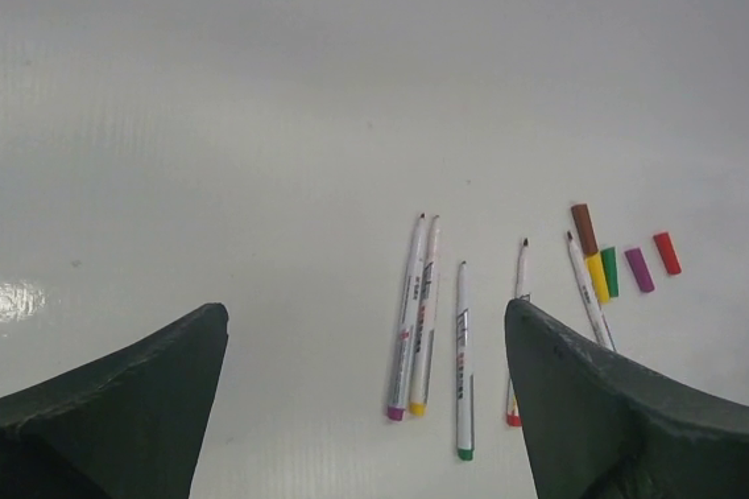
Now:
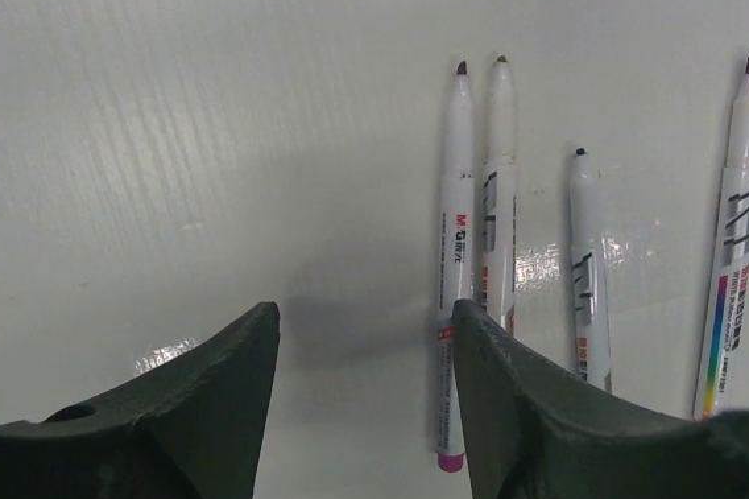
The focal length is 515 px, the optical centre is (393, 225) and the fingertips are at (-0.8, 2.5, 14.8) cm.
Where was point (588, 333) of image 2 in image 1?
[464, 350]
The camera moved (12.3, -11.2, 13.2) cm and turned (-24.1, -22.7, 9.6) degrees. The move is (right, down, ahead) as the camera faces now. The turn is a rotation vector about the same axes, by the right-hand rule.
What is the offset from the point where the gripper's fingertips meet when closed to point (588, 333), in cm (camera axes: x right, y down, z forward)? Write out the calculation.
In image 1: (464, 350)
Lens distortion: small
Corrected for the turn = (464, 350) rotated by (24.1, 22.7, -9.6) degrees = (702, 95)
Parallax in y = 95 - 333 = -238 px
Pixels from centre = 95 - 225 = -130 px
Depth = (focal length * move down - pixels from centre * move ahead) / parallax = (515 * (-11.2) - (-130) * 13.2) / (-238) = (-5768 - (-1716)) / (-238) = -4052 / (-238) = 17.0 cm
Right of the camera = (x - centre x) * depth / focal length = (588 - 393) * 17.0 / 515 = 6.4 cm
Down from the camera = (y - centre y) * depth / focal length = (333 - 225) * 17.0 / 515 = 3.6 cm
Offset = (right, down, depth) - fingertips = (6.4, 3.6, 17.0) - (-0.8, 2.5, 14.8) = (7.2, 1.1, 2.2) cm
Between the fingers? no
